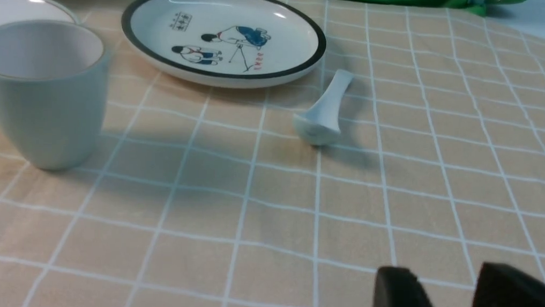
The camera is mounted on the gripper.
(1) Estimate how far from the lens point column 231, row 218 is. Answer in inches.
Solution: 12.1 inches
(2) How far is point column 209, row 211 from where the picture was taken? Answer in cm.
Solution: 30.8 centimeters
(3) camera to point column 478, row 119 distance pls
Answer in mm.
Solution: 447 millimeters
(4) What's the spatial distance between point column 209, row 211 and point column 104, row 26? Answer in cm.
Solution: 26.3 centimeters
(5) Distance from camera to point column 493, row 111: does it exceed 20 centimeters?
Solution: yep
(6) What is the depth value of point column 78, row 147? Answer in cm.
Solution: 30.7 centimeters
